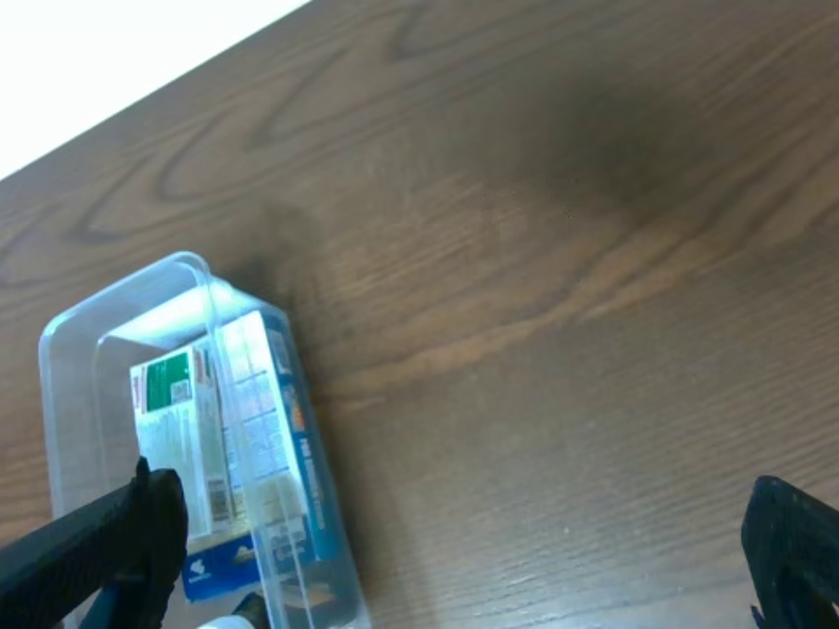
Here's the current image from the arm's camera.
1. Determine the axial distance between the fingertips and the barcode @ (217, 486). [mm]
205 mm in the pointing direction.
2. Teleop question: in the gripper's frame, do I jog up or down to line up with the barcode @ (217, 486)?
It's down.
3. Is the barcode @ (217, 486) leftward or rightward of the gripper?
Pretty sure it's left.
